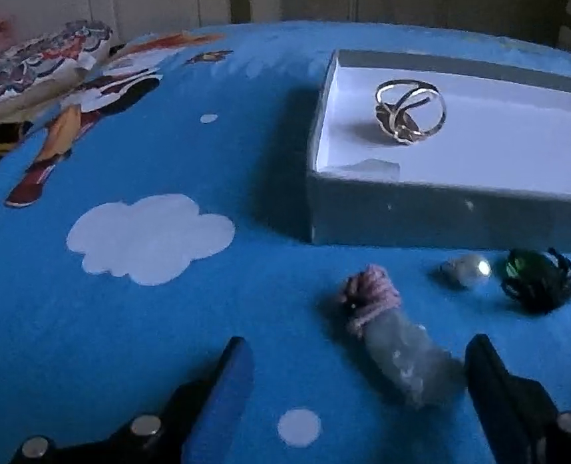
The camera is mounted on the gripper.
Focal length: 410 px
- Can you tell how much farther the camera is from the patterned pouch seen at (34, 64) than from the grey tray seen at (494, 220) (inches)?
- 18.0 in
- In this picture, how far from the camera is point (289, 379) (inches)?
- 4.9 in
- whats closer to the camera point (374, 60) or the pearl seen at (467, 268)
- the pearl seen at (467, 268)
- What is the distance between the grey tray seen at (494, 220) and the pearl seen at (467, 268), measured point to point (inches)?
- 1.0 in
- camera to point (75, 60) distance pls
(Unit: inches)
- 24.8 in
- So which is further, point (379, 307) or point (501, 123)?
- point (501, 123)
- what is distance of point (267, 216) to the camera
(Unit: inches)
- 7.5 in
- How much distance separates the camera from point (267, 434) (inches)?
- 4.4 in
